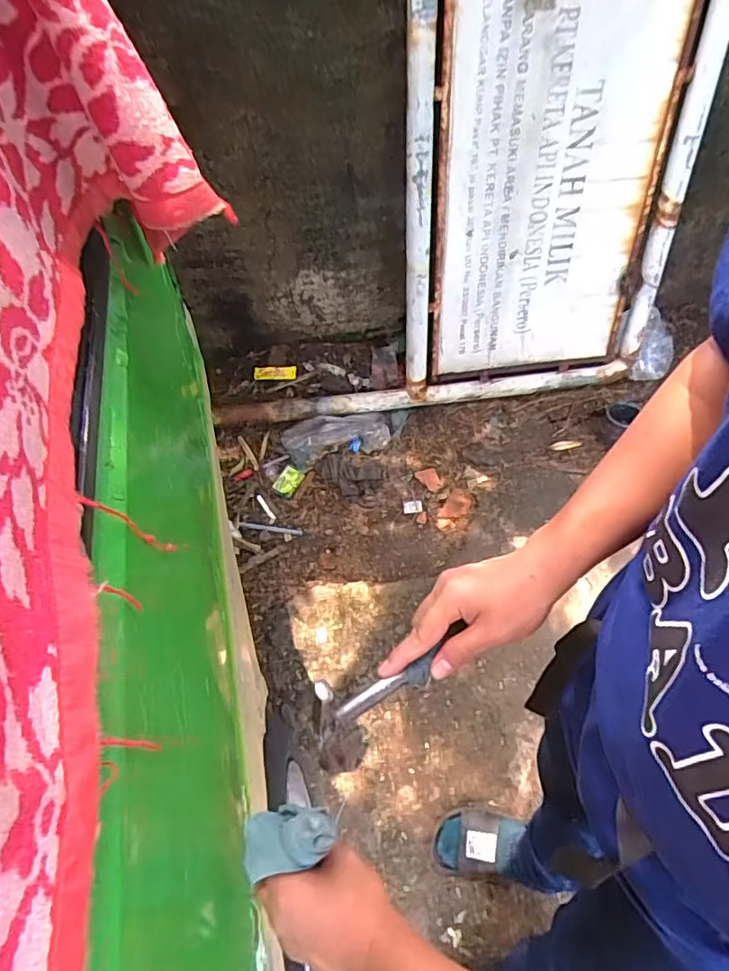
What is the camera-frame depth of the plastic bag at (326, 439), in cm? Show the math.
Opposite edges: (284, 450), (388, 424)
Physical span across the line of sight ≈ 30.3 cm
Apparent span = √((388 − 284)² + (450 − 424)²) = 107 px
Focal length ≈ 570 px
Distance = focal length × physical span / apparent span = 570 × 30.3 / 107 = 161.4 cm
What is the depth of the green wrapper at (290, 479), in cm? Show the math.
Opposite edges: (297, 469), (278, 495)
Physical span across the line of sight ≈ 8.9 cm
Apparent span = √((297 − 278)² + (495 − 469)²) = 32 px
Distance = focal length × physical span / apparent span = 570 × 8.9 / 32 = 158.5 cm
